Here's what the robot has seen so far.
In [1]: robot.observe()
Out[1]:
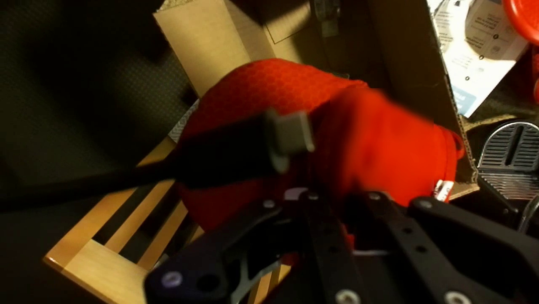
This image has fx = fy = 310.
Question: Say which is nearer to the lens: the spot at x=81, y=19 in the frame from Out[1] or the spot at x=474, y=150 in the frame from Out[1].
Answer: The spot at x=474, y=150 in the frame from Out[1].

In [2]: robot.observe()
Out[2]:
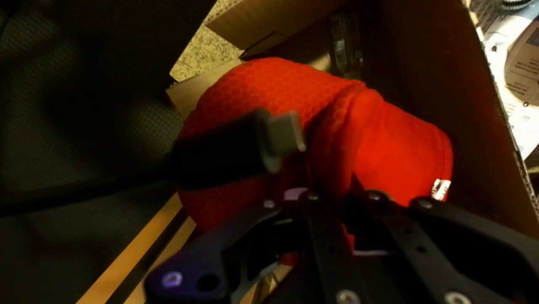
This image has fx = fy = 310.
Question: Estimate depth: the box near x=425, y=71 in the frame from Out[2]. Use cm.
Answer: About 30.2 cm.

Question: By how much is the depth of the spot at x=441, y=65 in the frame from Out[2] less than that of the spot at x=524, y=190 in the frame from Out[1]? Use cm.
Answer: 23.9 cm.

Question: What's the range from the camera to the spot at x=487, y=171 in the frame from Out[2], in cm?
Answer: About 25.6 cm.

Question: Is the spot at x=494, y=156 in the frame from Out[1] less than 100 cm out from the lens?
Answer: Yes.

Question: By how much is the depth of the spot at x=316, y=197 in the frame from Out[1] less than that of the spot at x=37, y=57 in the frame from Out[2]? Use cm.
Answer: 109.8 cm.

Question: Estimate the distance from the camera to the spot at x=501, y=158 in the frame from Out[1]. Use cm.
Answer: About 48.2 cm.

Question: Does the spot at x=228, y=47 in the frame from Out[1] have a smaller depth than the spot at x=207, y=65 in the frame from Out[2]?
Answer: Yes.

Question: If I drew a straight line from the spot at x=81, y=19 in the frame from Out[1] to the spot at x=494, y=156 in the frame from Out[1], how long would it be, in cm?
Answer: About 140.4 cm.

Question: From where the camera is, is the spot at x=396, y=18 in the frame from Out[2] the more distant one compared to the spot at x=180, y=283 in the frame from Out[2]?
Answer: Yes.

